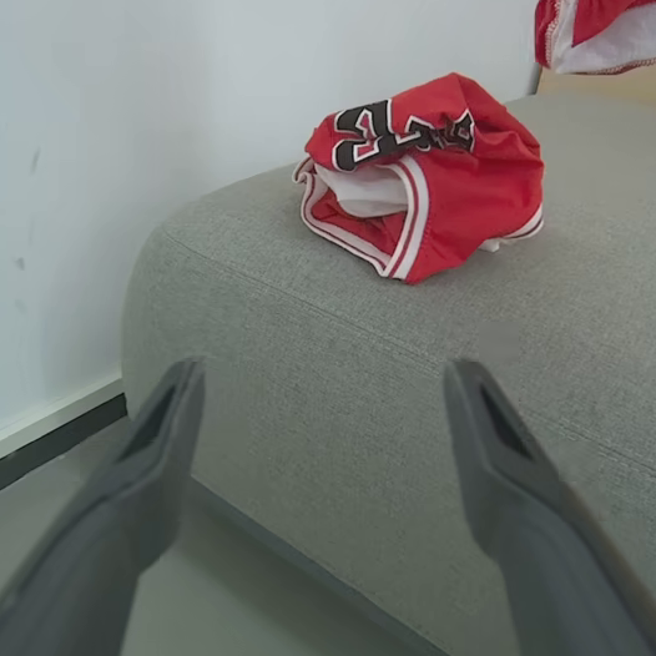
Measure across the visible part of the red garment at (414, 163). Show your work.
Physical size ≈ 12.4 cm
Opposite edges: (393, 99), (449, 267)
Size in pixels = √((449 − 393)² + (267 − 99)²) = 177 px
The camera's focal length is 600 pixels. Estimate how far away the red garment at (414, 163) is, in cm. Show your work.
Distance = focal length × physical size ÷ size in pixels = 600 × 12.4 ÷ 177 = 42.0 cm
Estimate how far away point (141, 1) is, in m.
0.556
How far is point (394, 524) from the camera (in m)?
0.433
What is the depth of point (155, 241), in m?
0.517
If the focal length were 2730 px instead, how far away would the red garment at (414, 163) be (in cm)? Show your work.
Distance = focal length × physical size ÷ size in pixels = 2730 × 12.4 ÷ 177 = 191.3 cm
